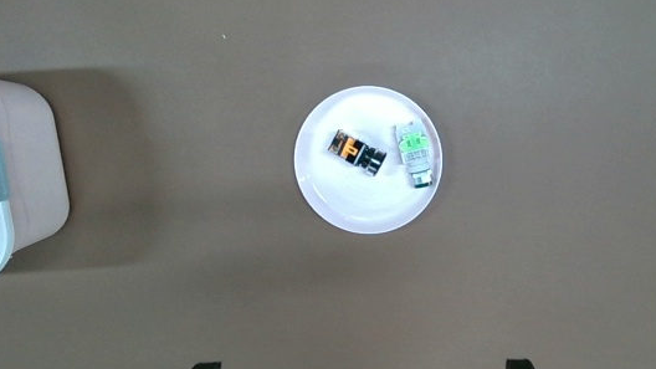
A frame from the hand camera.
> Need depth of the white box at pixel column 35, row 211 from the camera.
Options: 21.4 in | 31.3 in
21.4 in
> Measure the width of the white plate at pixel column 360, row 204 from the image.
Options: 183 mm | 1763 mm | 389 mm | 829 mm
183 mm
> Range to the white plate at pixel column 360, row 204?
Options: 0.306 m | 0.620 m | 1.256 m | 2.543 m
0.620 m
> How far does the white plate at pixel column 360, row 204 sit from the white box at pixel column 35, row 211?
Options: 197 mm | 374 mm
374 mm
